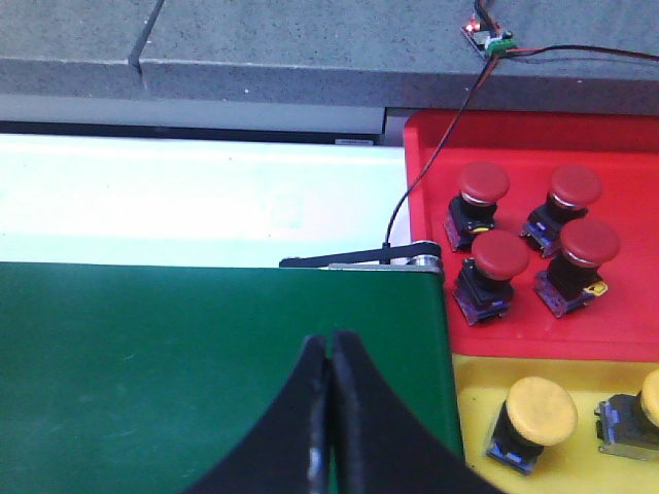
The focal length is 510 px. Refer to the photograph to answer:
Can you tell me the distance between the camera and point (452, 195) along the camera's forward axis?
47.2cm

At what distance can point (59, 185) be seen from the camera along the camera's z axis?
48.3 cm

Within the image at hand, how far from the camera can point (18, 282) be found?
33.5cm

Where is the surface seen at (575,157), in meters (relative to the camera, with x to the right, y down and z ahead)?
(0.243, -0.075, 0.499)

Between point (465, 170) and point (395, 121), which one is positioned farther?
point (395, 121)

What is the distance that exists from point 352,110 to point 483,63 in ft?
0.407

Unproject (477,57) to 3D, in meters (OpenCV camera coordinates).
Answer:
(0.132, -0.156, 0.447)

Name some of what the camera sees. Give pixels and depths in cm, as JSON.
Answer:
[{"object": "yellow button", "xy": [543, 411], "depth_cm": 28.0}, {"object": "red light", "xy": [475, 28], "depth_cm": 46.3}, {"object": "red tray", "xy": [628, 351], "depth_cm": 34.9}, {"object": "yellow tray", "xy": [474, 395], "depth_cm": 36.1}]

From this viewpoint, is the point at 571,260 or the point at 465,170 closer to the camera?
the point at 571,260

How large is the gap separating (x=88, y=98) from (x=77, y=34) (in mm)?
56

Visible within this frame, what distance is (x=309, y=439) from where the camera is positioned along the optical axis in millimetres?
72

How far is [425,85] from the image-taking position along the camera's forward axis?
0.446m

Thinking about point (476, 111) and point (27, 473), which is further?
point (476, 111)

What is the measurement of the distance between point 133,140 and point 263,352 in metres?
0.314

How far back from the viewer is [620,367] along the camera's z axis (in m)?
0.347

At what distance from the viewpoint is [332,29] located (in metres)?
0.472

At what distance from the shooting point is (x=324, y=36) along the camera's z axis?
46.5 centimetres

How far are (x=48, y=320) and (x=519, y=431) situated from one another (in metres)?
0.287
